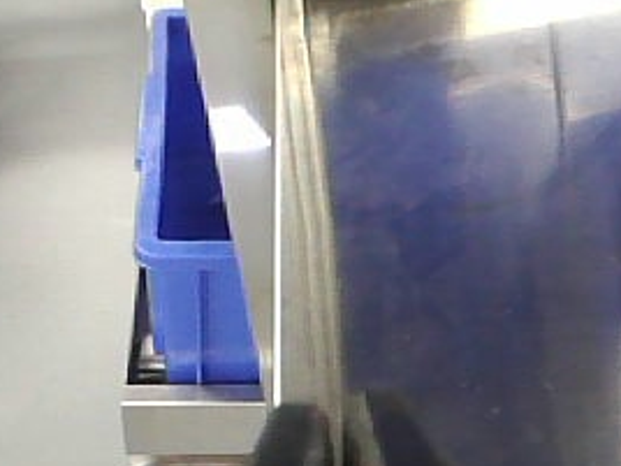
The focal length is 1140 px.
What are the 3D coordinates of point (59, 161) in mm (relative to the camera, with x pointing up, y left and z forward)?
(109, 381, 1746)

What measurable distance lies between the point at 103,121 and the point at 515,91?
1368mm

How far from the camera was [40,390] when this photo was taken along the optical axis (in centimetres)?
144.1

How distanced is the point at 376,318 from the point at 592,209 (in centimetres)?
10.1

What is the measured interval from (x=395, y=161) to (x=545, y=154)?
63mm

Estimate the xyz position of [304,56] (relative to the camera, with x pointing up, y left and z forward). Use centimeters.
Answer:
(8.4, 0.2, 54.3)

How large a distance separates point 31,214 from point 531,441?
54.46 inches

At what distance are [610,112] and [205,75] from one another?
0.785 ft

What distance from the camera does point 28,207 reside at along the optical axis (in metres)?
1.678

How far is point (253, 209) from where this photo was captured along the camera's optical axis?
643 mm

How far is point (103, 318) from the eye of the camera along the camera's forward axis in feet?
4.974

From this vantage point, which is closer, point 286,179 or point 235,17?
point 286,179

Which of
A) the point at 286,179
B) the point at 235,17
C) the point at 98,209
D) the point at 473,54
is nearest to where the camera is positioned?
the point at 286,179

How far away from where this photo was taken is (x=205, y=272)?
0.829m

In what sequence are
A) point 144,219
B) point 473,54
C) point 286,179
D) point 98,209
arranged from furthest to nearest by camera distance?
point 98,209, point 144,219, point 473,54, point 286,179

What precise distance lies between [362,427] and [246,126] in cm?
55.9

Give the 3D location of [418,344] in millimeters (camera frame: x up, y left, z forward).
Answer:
(-39, -38, 406)

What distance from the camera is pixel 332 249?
0.446 metres

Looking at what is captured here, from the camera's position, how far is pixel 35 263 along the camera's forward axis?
1598mm

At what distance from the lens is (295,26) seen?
0.566m

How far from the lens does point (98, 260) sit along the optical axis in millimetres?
1589

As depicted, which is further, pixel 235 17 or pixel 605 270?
pixel 235 17

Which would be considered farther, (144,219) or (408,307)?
(144,219)
